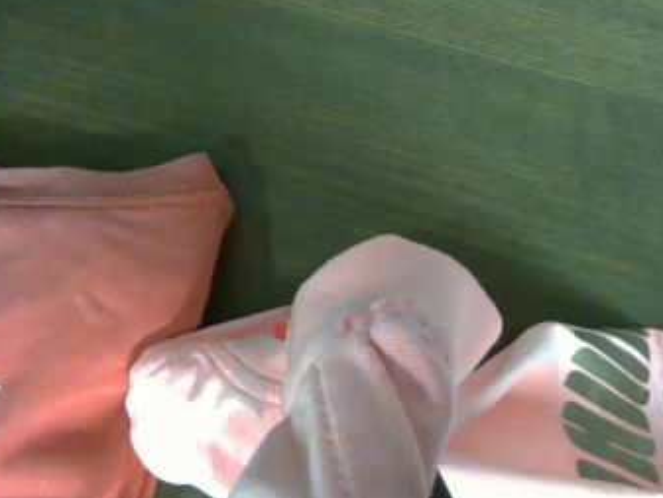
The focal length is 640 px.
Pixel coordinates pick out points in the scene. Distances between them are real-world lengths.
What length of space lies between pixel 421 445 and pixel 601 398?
0.748 feet

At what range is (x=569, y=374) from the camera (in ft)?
0.92

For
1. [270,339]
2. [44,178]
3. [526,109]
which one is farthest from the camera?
[526,109]

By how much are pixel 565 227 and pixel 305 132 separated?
135 mm

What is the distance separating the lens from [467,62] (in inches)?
12.37

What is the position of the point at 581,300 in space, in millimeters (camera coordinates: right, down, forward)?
(120, 24, 297)

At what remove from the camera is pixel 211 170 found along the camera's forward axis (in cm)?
30.2

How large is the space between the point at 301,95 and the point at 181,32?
69 millimetres

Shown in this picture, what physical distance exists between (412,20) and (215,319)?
6.97 inches

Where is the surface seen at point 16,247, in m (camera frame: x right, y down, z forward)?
(-0.129, -0.001, 0.274)

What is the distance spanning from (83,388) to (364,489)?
226 millimetres

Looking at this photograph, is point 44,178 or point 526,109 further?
point 526,109

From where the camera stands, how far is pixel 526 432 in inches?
10.49

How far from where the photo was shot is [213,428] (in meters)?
0.25

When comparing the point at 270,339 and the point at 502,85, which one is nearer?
the point at 270,339

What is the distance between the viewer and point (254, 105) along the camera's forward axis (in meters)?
0.32

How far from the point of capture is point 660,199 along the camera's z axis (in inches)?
11.77

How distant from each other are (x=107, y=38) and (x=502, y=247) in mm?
223

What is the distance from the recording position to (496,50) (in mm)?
314

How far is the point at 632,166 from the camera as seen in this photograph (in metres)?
0.30

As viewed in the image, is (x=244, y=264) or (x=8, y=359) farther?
(x=244, y=264)

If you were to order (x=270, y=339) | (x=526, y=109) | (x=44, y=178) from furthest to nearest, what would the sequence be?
(x=526, y=109) → (x=44, y=178) → (x=270, y=339)

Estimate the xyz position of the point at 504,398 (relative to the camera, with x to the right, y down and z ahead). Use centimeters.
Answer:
(7.5, 6.5, 27.2)
